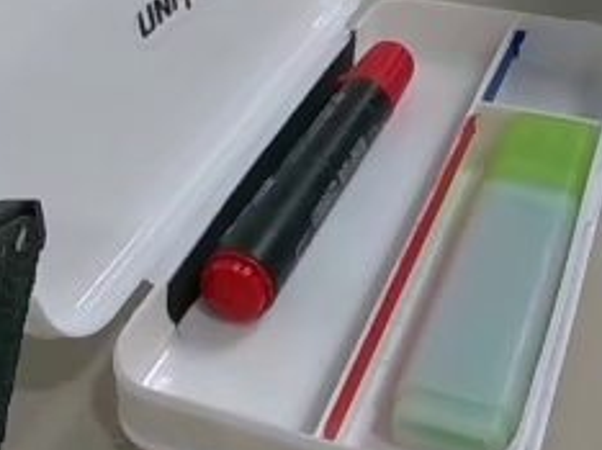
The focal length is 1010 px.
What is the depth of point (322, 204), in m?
0.246
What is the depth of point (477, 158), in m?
0.264
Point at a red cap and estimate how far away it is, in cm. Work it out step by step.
Pixel: (235, 284)
Edge pixels: (205, 277), (271, 299)
Size in pixels = sqrt((271 - 205)**2 + (299 - 277)**2) = 70 px
Real size ~ 1.5 cm
Depth = focal length * real size / size in pixels = 1010 * 1.5 / 70 = 21.6 cm
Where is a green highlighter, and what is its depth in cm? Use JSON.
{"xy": [469, 366], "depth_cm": 20.3}
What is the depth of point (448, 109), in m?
0.304
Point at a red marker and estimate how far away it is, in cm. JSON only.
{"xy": [276, 227], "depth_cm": 22.9}
